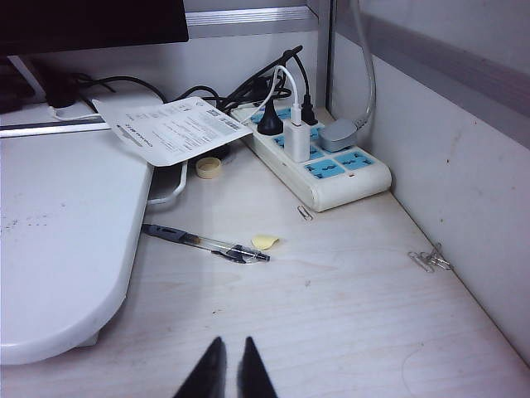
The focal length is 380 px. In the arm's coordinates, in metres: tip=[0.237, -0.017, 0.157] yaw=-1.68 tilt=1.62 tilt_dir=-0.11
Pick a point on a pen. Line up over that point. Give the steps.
Pen: at (203, 242)
Going straight down, the gripper lands: below the picture
Offset right in the picture ≈ -0.067 m
Offset up in the picture ≈ 0.229 m
Picture right, in the arm's axes = (cos(yaw), sin(yaw)) = (cos(-1.68), sin(-1.68)) = (-0.109, -0.994)
Picture up, in the arm's axes = (-sin(yaw), cos(yaw)) = (0.994, -0.109)
Move = offset right · picture right + offset up · picture up = -0.067 · (-0.109, -0.994) + 0.229 · (0.994, -0.109) = (0.235, 0.042) m
Goal = tip + move = (0.237, -0.017) + (0.235, 0.042) = (0.472, 0.025) m
Length of the move = √(0.235² + 0.042²) = 0.239 m
Already lined up (within 0.02 m)? 0.239 ≥ 0.02, so no
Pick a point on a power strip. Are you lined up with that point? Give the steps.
Power strip: at (319, 162)
Going straight down, the gripper lands: below the picture
Offset right in the picture ≈ 0.052 m
Offset up in the picture ≈ 0.320 m
Picture right, in the arm's axes = (cos(yaw), sin(yaw)) = (cos(-1.68), sin(-1.68)) = (-0.109, -0.994)
Picture up, in the arm's axes = (-sin(yaw), cos(yaw)) = (0.994, -0.109)
Move = offset right · picture right + offset up · picture up = 0.052 · (-0.109, -0.994) + 0.320 · (0.994, -0.109) = (0.312, -0.087) m
Goal = tip + move = (0.237, -0.017) + (0.312, -0.087) = (0.549, -0.104) m
Length of the move = √(0.312² + (-0.087)²) = 0.324 m
Lined up (within 0.02 m)? 0.324 ≥ 0.02, so no
